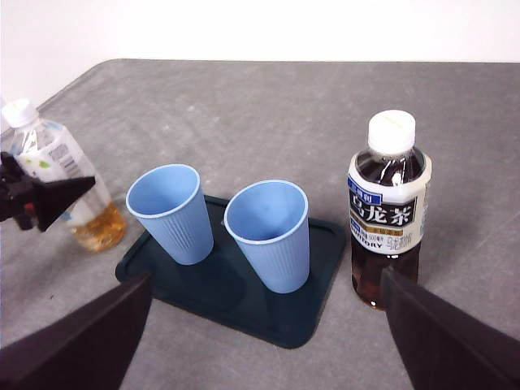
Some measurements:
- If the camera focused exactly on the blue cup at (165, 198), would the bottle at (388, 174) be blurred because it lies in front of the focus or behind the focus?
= in front of the focus
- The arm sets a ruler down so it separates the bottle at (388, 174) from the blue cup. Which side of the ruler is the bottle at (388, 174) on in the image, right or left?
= right
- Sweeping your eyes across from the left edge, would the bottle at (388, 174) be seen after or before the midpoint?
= after
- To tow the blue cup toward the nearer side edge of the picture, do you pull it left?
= yes
